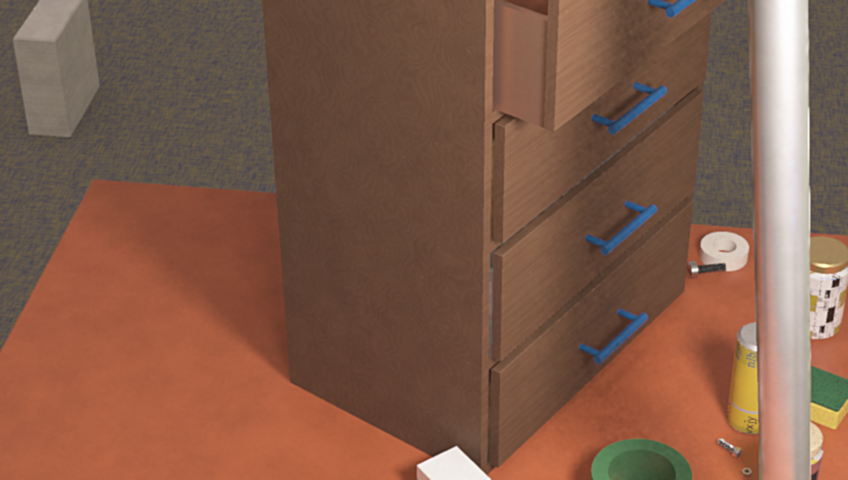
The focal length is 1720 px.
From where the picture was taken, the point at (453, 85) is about 1.70 metres away.
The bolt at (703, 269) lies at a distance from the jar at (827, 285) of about 0.20 metres.
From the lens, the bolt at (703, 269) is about 2.29 metres away.
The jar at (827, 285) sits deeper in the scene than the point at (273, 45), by 0.29 metres.
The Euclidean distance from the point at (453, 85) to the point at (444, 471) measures 0.48 metres.
